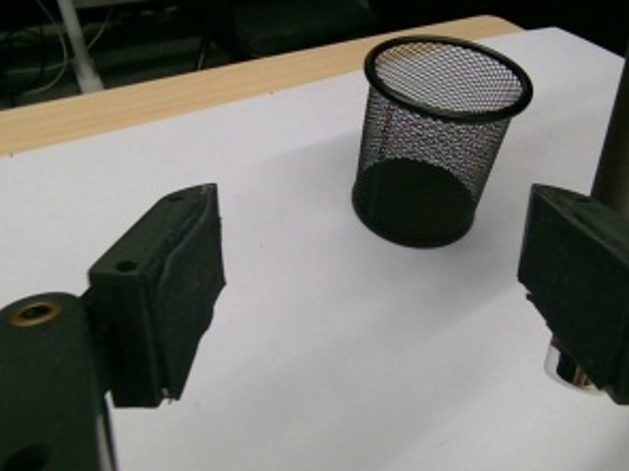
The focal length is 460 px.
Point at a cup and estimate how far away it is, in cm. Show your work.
Position in the image: (448, 92)
Endpoints: (432, 246), (452, 38)
Size in the image = sqrt((452 - 432)^2 + (246 - 38)^2) = 209 px
Physical size ≈ 12.6 cm
Depth = focal length * physical size / size in the image = 460 * 12.6 / 209 = 27.7 cm
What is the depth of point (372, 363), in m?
0.231
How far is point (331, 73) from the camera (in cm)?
47.8
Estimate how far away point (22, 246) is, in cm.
26.3
